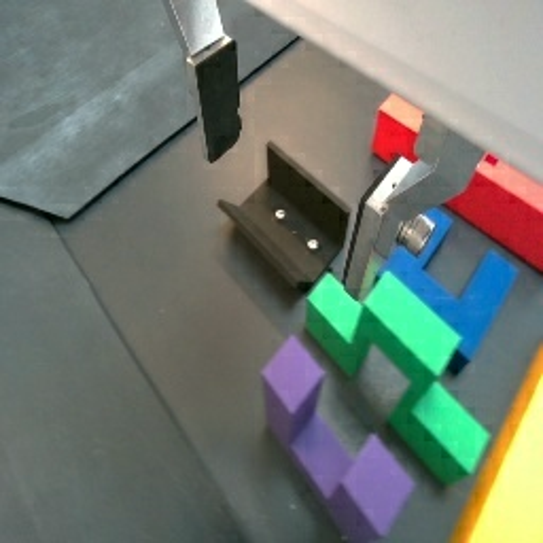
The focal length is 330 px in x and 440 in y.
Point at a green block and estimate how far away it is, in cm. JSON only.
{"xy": [450, 442], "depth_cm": 24.8}
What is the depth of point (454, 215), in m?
0.394
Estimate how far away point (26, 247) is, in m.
0.357
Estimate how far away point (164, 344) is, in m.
0.343
